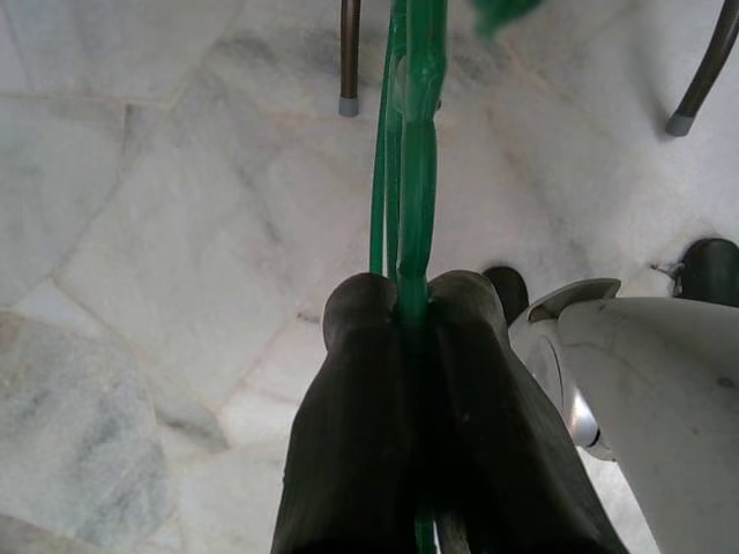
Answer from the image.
Question: What is the distance between the camera and the surface at x=461, y=231? Reply in plain English.
Answer: The scene depth at the surface at x=461, y=231 is 60.1cm.

Question: What is the distance between the camera and the surface at x=345, y=17? Reply in plain English.
Answer: The scene depth at the surface at x=345, y=17 is 50.5cm.

Question: What is the distance between the camera and the surface at x=658, y=450? Reply in plain English.
Answer: The scene depth at the surface at x=658, y=450 is 18.5cm.

Question: What is the distance between the camera and the surface at x=28, y=447? Reply in plain English.
Answer: The scene depth at the surface at x=28, y=447 is 71.2cm.

